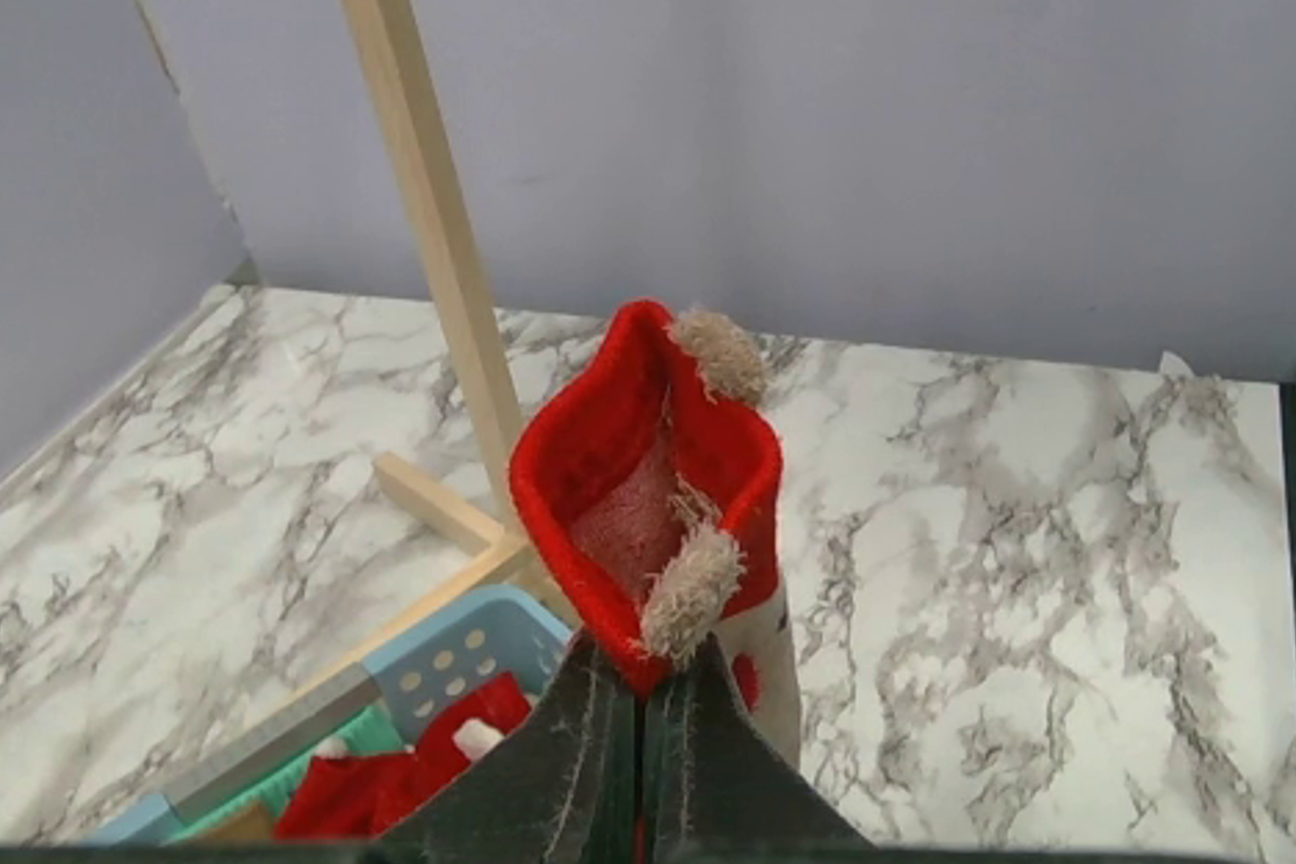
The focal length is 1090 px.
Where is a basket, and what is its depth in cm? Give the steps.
Location: (378, 707)
Edges: (103, 826), (554, 619)
Apparent size = sqrt((554 - 103)**2 + (826 - 619)**2) = 496 px
True size ~ 16.9 cm
Depth = focal length * true size / apparent size = 1090 * 16.9 / 496 = 37.1 cm
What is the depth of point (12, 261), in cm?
65.8
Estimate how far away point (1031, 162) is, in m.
0.606
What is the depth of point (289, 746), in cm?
39.1
